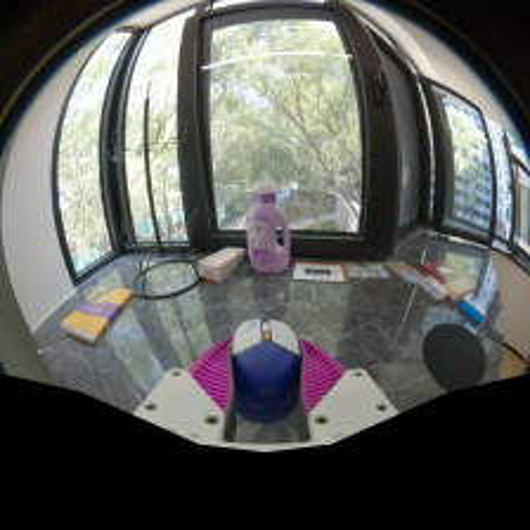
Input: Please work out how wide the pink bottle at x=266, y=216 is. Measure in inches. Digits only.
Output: 4.6
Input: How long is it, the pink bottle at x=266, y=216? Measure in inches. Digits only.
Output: 10.5
